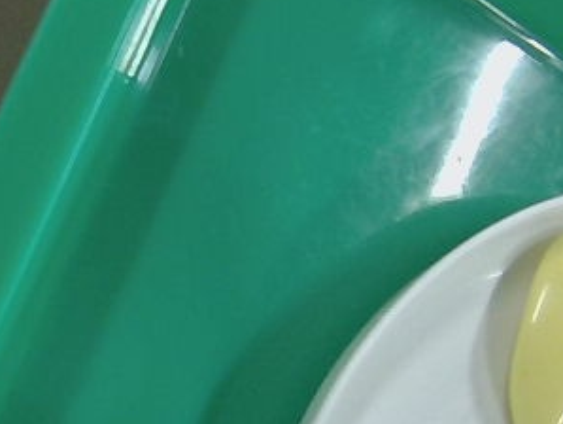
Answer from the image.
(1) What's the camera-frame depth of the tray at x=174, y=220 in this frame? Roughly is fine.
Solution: approximately 0.18 meters
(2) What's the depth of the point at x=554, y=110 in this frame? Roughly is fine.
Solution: approximately 0.22 meters
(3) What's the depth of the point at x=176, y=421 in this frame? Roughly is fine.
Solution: approximately 0.18 meters
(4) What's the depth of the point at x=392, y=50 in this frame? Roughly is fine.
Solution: approximately 0.20 meters
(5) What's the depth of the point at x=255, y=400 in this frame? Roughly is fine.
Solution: approximately 0.19 meters
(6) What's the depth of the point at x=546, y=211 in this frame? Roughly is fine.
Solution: approximately 0.21 meters
